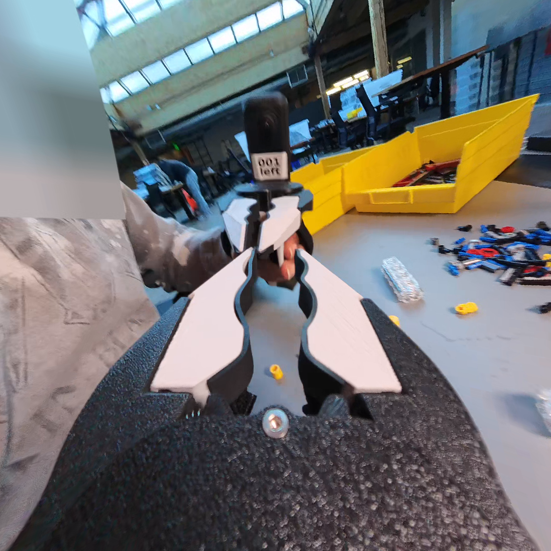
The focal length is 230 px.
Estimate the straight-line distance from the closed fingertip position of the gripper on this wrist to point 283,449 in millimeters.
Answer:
116

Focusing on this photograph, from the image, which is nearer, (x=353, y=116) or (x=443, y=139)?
(x=443, y=139)

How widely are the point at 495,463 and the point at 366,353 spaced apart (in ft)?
0.451

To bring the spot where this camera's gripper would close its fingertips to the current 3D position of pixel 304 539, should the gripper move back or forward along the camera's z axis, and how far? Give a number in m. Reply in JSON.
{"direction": "back", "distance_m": 0.115}

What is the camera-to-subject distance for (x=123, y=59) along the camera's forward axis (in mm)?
4056

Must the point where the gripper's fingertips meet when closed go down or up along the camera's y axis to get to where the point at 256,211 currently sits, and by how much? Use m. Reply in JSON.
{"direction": "up", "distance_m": 0.044}

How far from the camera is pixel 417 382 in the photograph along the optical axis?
6.4 cm

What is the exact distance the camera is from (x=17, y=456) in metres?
0.153

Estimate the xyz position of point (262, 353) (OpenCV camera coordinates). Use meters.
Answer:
(-0.015, 0.088, 0.259)

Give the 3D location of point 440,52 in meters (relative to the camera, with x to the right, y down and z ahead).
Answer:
(3.329, -4.489, 4.651)

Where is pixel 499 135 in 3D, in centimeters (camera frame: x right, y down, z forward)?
(35.7, -22.3, 36.9)

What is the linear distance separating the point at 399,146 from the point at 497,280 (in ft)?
1.480

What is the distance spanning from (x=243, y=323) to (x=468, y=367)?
187 mm

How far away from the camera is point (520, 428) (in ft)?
0.453

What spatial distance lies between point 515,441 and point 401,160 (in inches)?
23.34

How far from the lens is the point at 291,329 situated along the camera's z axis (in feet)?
0.907

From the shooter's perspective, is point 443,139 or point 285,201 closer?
point 285,201

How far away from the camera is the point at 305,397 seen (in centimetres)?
19.9

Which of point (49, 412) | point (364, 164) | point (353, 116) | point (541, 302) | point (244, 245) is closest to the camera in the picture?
point (244, 245)

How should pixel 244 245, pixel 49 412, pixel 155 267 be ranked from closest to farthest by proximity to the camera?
pixel 244 245 → pixel 49 412 → pixel 155 267

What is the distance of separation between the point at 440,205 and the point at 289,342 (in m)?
0.329

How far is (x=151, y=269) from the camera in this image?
396 mm

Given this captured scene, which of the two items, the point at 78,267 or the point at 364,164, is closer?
the point at 78,267

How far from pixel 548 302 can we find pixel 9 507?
0.422 m

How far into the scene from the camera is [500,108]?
458mm

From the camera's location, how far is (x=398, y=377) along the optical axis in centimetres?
6.6

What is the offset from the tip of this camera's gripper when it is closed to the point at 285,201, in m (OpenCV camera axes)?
(0.009, -0.053, 0.058)
